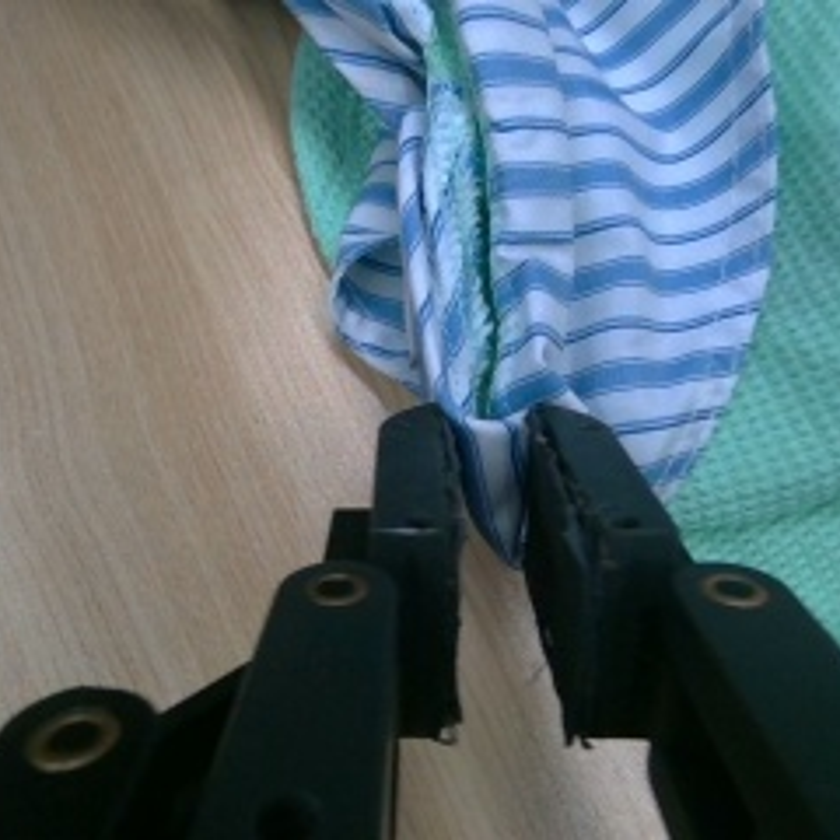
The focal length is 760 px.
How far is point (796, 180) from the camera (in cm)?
11.9
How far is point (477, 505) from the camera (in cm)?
9.9
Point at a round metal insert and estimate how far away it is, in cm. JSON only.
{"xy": [75, 736], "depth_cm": 5.8}
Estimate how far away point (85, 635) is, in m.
0.12
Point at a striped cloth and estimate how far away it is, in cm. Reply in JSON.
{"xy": [554, 253], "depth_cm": 10.0}
